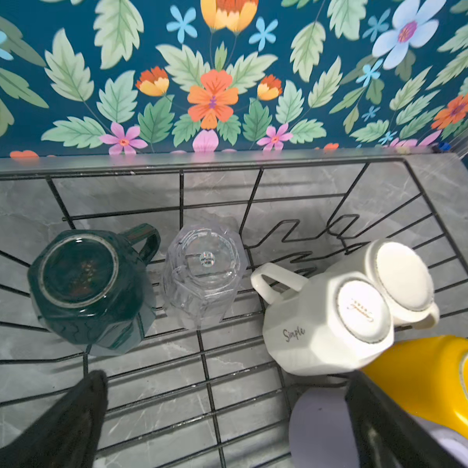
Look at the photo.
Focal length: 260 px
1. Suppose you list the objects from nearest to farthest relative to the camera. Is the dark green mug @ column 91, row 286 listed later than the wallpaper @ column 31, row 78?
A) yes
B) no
B
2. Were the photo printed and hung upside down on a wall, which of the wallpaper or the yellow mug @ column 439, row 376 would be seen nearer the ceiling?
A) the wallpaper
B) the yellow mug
B
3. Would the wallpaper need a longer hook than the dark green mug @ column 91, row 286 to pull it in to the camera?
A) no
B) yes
B
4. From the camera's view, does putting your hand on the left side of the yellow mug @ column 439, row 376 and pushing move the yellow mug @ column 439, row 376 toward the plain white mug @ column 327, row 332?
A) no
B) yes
A
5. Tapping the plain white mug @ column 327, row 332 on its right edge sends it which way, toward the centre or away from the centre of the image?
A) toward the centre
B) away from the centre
A
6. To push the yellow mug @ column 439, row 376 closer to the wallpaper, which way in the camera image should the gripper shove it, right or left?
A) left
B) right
A
